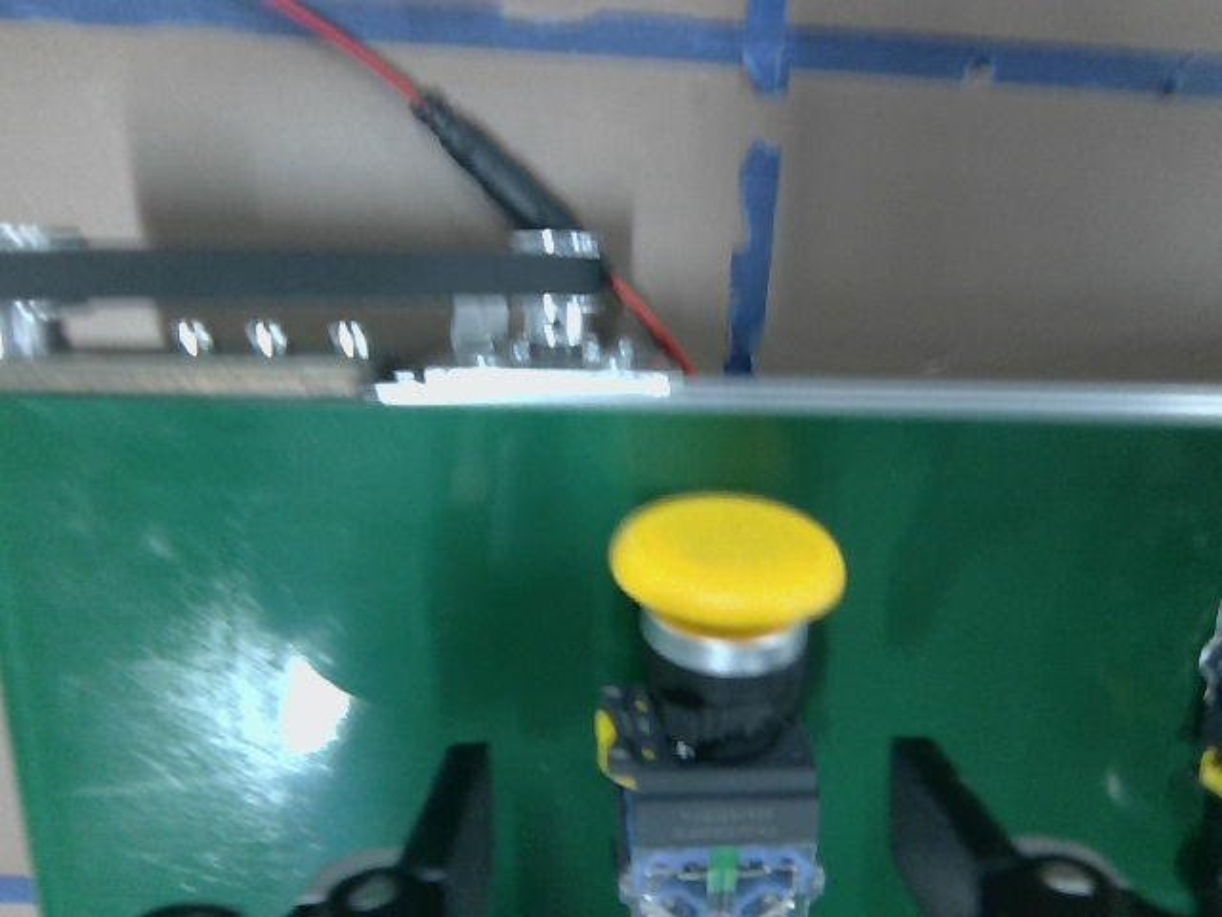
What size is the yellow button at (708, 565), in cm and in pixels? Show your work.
Physical size ≈ 4.2 cm
Edges: (611, 565), (844, 565)
Size in pixels = 844 - 611 = 233 px
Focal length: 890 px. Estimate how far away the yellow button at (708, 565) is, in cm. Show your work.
Depth = focal length · physical size / size in pixels = 890 · 4.2 / 233 = 16.0 cm
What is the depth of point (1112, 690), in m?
0.182
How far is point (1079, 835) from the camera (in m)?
0.191
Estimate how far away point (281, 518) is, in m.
0.163
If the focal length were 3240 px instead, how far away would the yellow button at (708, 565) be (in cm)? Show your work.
Depth = focal length · physical size / size in pixels = 3240 · 4.2 / 233 = 58.4 cm
